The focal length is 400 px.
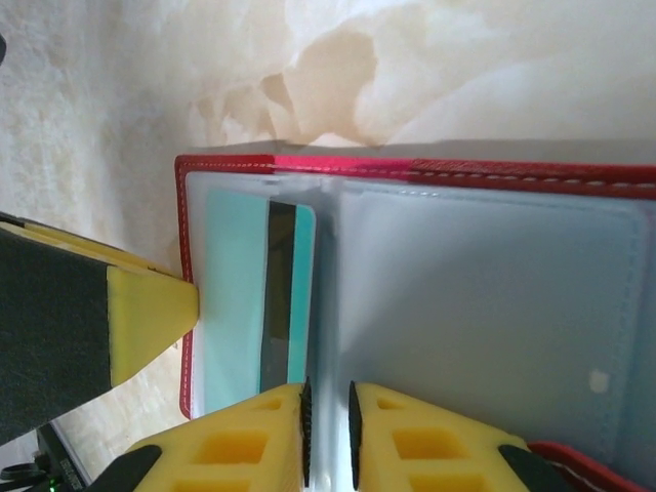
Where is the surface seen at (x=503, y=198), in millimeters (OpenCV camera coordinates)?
(31, -9, 71)

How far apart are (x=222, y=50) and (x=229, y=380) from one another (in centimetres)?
10.6

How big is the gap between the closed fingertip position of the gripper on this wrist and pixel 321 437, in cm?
2.3

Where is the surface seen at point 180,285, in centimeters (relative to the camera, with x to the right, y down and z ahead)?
(-4.9, 1.2, 13.5)

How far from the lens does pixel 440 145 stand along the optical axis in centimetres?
8.1

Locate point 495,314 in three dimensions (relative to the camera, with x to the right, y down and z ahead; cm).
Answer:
(3.1, 1.2, 7.4)

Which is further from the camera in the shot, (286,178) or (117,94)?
(117,94)

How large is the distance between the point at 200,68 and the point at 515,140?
0.356ft

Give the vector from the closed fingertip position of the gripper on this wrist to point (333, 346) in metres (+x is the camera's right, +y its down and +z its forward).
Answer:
(0.001, -0.011, 0.010)

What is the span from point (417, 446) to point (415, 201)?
0.046 m

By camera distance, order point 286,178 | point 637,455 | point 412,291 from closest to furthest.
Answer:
point 637,455 → point 412,291 → point 286,178

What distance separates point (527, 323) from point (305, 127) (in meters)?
0.070

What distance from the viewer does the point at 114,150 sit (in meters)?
0.196

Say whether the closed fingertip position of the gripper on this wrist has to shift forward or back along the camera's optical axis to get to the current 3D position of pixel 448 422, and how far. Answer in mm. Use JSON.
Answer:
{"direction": "back", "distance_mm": 23}

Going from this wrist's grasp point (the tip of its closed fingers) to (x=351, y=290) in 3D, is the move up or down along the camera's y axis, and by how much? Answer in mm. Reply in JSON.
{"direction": "up", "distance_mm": 26}

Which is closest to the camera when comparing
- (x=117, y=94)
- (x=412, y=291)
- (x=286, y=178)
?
(x=412, y=291)

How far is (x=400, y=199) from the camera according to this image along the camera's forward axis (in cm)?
8.5

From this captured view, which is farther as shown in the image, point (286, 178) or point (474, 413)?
point (286, 178)

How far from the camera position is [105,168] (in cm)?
20.8

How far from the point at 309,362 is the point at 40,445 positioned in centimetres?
42.3

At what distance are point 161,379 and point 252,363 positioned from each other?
0.315 feet

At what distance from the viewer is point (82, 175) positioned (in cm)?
23.4

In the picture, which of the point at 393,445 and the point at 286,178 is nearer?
the point at 393,445

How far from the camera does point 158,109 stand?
0.160 meters

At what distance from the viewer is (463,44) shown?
75 millimetres

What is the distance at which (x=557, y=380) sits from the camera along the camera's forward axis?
0.225 ft

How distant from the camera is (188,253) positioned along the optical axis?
15.3cm
